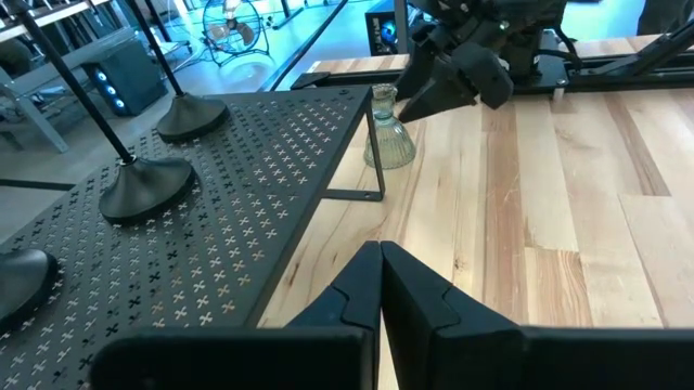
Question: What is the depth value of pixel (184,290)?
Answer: Around 18.9 centimetres.

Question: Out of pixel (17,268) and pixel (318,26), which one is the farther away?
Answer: Farther: pixel (318,26)

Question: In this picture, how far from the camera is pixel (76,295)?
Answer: Depth: 20.2 centimetres.

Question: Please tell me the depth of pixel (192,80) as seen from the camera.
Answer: Looks like 344.3 centimetres.

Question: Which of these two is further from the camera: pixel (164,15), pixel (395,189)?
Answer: Pixel (164,15) is the farther one.

